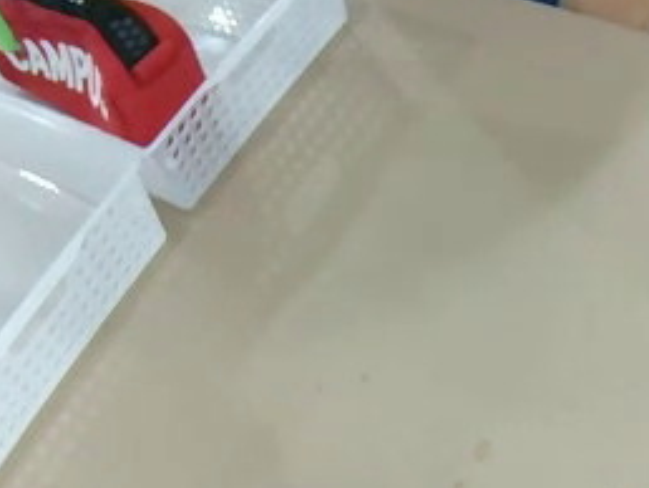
the surface at [46, 89]/the surface at [205, 466] farther from lens: The surface at [46, 89]
the surface at [272, 360] ↔ the surface at [205, 466] distance: 7.1 centimeters
the surface at [620, 134] z distance from camera: 53.6 centimeters
est. distance the surface at [44, 451] to the surface at [620, 134]: 39.7 centimeters
depth to the surface at [44, 451]: 51.7 centimeters
the surface at [272, 360] distance to camera: 51.0 centimeters
the surface at [109, 16] distance to camera: 55.5 centimeters
